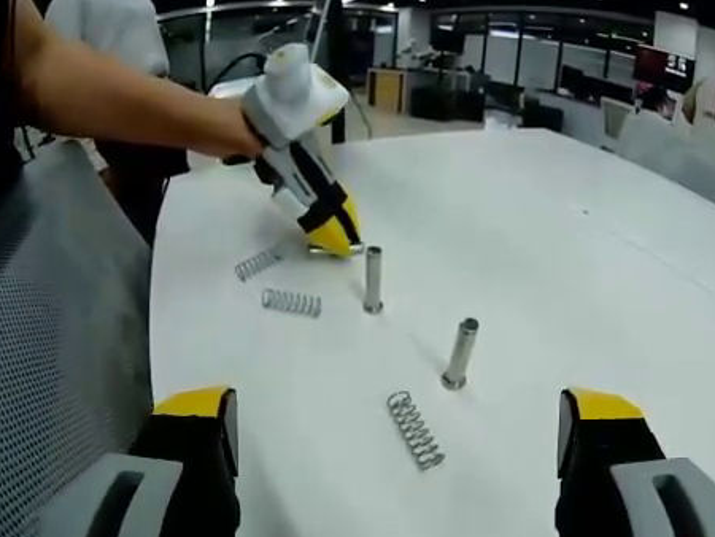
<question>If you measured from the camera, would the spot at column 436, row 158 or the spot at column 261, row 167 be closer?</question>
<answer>spot at column 261, row 167</answer>
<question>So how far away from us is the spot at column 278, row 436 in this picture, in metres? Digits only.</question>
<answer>0.187</answer>
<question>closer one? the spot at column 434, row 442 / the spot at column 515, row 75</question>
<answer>spot at column 434, row 442</answer>
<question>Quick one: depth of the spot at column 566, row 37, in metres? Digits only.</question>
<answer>3.412</answer>
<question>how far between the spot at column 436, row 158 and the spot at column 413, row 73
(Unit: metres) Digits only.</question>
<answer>4.014</answer>
